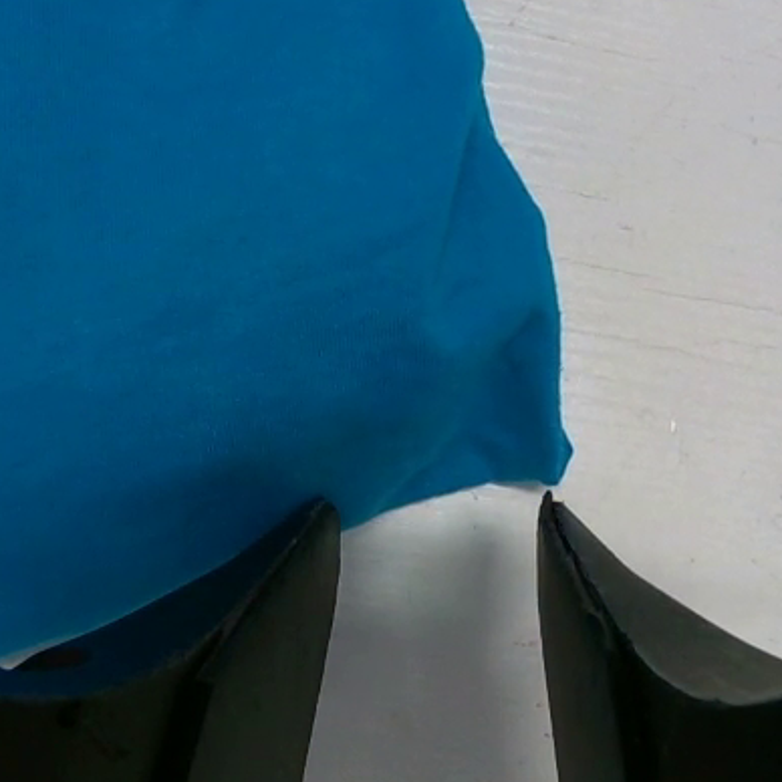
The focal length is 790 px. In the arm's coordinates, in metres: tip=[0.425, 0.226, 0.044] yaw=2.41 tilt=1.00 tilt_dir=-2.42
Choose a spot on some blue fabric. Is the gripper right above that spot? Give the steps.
Blue fabric: pixel (190, 265)
Spot straight below the gripper: (420, 519)
Gap right in the picture: about -0.043 m
Gap up in the picture: about 0.041 m
Picture right, in the arm's axes = (cos(yaw), sin(yaw)) = (cos(2.41), sin(2.41)) = (-0.744, 0.668)
Picture up, in the arm's axes = (-sin(yaw), cos(yaw)) = (-0.668, -0.744)
Move = gap right * picture right + gap up * picture up = -0.043 * (-0.744, 0.668) + 0.041 * (-0.668, -0.744) = (0.005, -0.059) m
New position = tip + move = (0.425, 0.226) + (0.005, -0.059) = (0.430, 0.167) m
Length of the move = sqrt(0.005^2 + (-0.059)^2) = 0.059 m
Lined up (within 0.02 m)? 0.059 >= 0.02, so no
